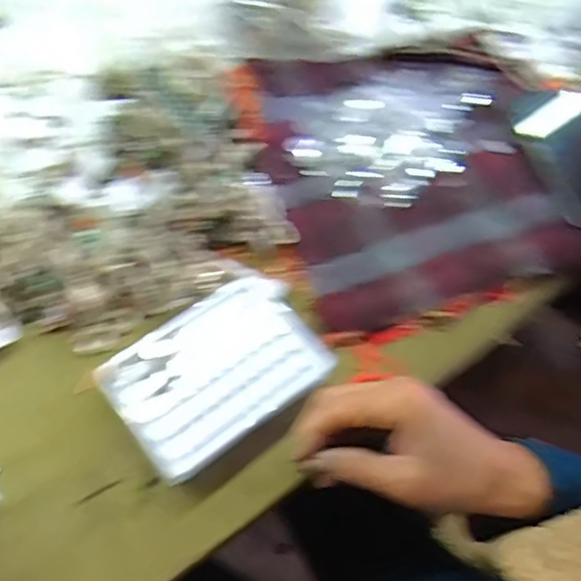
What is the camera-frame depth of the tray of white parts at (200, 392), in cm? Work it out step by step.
Opposite edges: (130, 434), (299, 315)
True size parallel to the image plane ≈ 14.5 cm
Size in pixels = √((299 − 130)² + (434 − 315)²) = 207 px
Focal length ≈ 590 px
Depth = focal length × true size / size in pixels = 590 × 14.5 / 207 = 41.3 cm
